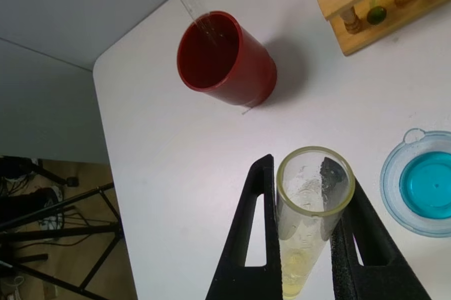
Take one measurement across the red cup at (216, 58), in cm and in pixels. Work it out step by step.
Real size ≈ 11.2 cm
Endpoints: (186, 29), (262, 102)
Apparent size = √((262 − 186)² + (102 − 29)²) = 105 px
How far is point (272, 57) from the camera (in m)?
0.396
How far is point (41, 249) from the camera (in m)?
1.991
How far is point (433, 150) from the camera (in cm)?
30.2
